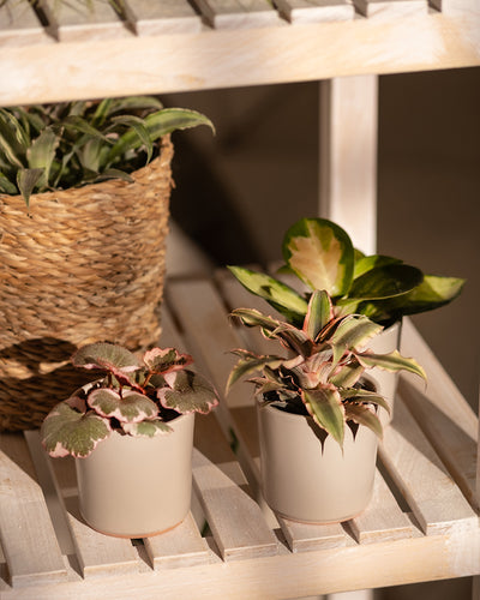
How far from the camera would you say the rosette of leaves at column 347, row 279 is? 127.7 cm
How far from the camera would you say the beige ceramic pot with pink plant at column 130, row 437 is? 115.1 cm
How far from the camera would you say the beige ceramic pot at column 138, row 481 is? 117.0 cm
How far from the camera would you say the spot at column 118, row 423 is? 116.3 cm
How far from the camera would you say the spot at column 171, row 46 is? 104.9 cm
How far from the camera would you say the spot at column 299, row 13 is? 105.6 cm
